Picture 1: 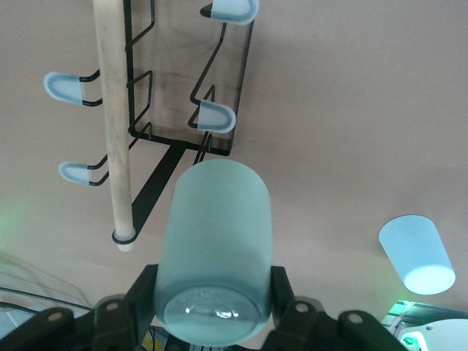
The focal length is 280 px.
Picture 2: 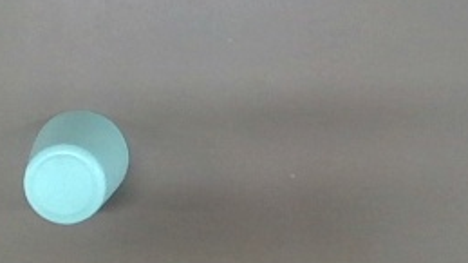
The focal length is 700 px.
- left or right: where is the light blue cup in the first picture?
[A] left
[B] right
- B
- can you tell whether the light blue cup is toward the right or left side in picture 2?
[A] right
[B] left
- B
